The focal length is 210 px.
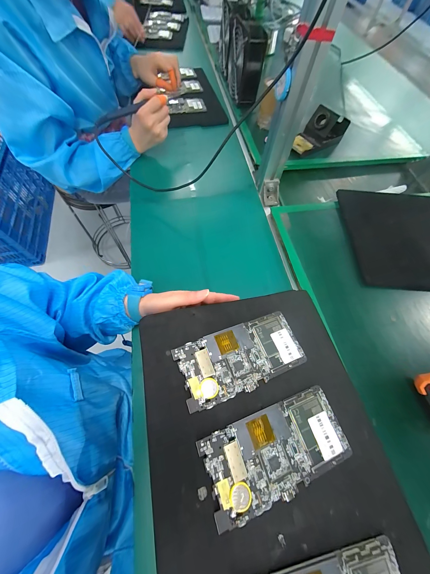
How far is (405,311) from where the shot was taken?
0.380 m

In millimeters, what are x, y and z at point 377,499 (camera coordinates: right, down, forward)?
(167, 218, 214)

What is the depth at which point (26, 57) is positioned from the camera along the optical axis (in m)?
0.388

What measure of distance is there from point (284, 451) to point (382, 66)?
141.8 cm

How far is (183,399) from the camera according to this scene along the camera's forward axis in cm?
22.3

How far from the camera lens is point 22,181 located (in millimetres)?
1138

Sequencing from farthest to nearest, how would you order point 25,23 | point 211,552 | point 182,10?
point 182,10 → point 25,23 → point 211,552

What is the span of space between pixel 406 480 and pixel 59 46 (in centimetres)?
95.0

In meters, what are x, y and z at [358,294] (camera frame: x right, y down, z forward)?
(0.268, 0.015, 0.388)

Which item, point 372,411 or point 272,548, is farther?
point 372,411

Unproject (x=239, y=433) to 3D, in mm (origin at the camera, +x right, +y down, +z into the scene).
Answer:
(25, 149, 214)

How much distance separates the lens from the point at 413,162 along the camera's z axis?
56.7cm

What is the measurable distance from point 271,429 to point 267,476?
39 mm

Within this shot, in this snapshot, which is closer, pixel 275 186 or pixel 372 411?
pixel 372 411

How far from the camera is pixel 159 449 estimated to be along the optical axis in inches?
8.09

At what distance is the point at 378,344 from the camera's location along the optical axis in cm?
35.7

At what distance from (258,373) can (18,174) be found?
5.087ft

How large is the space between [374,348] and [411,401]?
0.271 feet

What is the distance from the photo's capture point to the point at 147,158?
54.9 centimetres

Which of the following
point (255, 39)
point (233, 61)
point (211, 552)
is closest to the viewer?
point (211, 552)

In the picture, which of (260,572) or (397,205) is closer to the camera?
(260,572)

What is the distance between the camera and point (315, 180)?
552 millimetres

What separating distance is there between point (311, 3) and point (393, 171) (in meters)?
0.484
